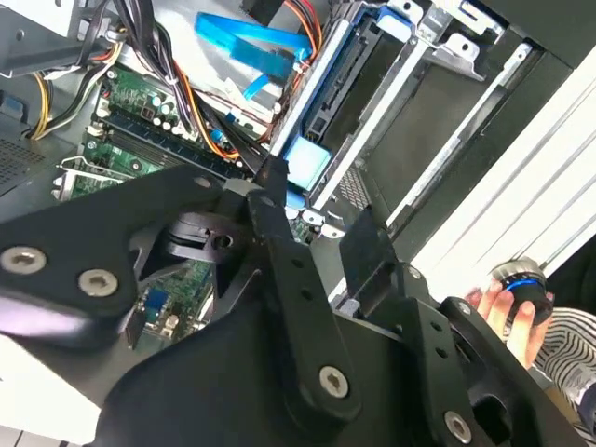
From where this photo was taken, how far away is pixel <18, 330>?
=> about 6.1 centimetres
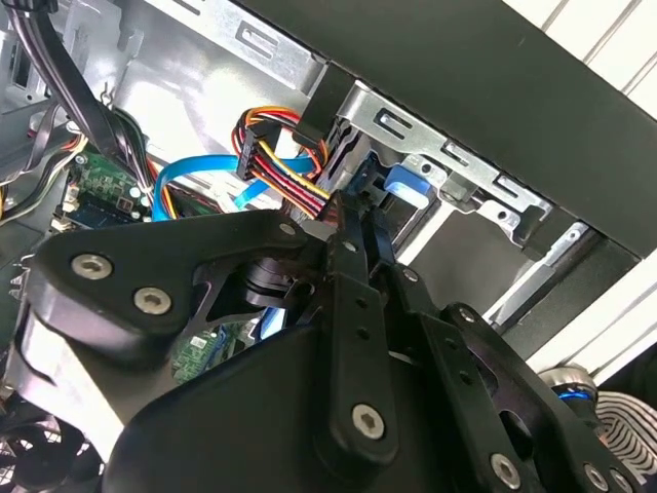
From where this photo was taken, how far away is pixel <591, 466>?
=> about 8.3 centimetres
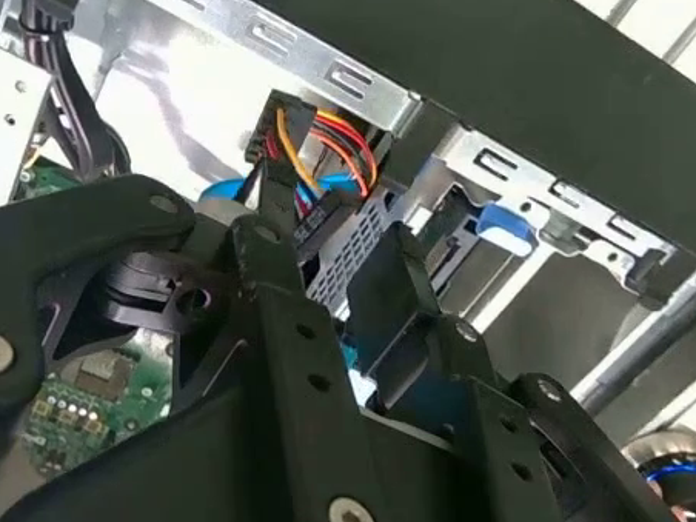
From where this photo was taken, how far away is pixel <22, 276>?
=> about 7.8 centimetres
